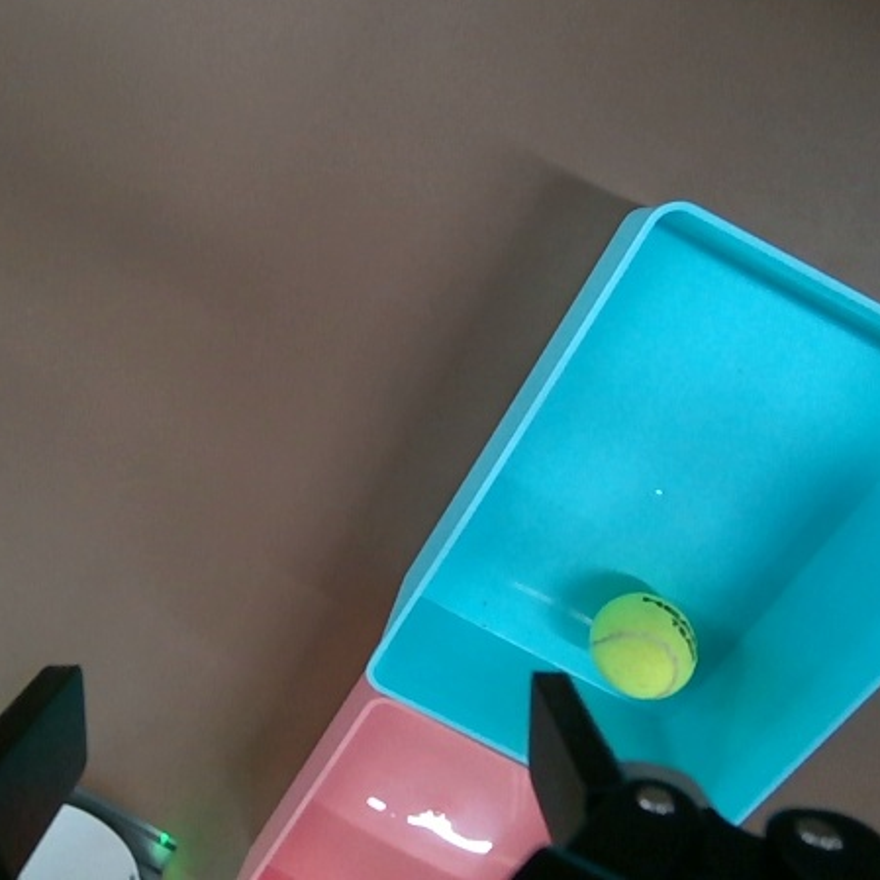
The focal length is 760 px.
**Question:** Is the tennis ball small enough across to fit a 26 millimetres opening? Answer yes or no.
**Answer:** No.

**Question:** Compute the depth of the blue bin in camera coordinates.
**Answer:** 463 millimetres.

